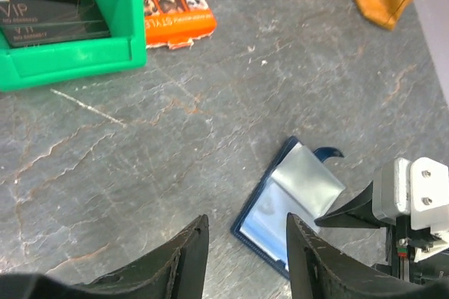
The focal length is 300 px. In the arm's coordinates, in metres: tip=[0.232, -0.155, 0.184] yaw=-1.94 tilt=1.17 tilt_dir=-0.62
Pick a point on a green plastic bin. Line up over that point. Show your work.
Green plastic bin: pixel (26, 67)
Going straight down, the gripper lands at: (157, 237)
Gap right in the picture ≈ -0.120 m
Gap up in the picture ≈ 0.123 m
Picture right, in the arm's axes = (cos(yaw), sin(yaw)) = (cos(-1.94), sin(-1.94)) = (-0.361, -0.933)
Picture up, in the arm's axes = (-sin(yaw), cos(yaw)) = (0.933, -0.361)
Move = gap right × picture right + gap up × picture up = -0.120 × (-0.361, -0.933) + 0.123 × (0.933, -0.361) = (0.158, 0.068) m
Target = tip + move = (0.232, -0.155) + (0.158, 0.068) = (0.390, -0.087) m
Distance to move = √(0.158² + 0.068²) = 0.172 m
Lined up already (within 0.02 m)? 0.172 ≥ 0.02, so no
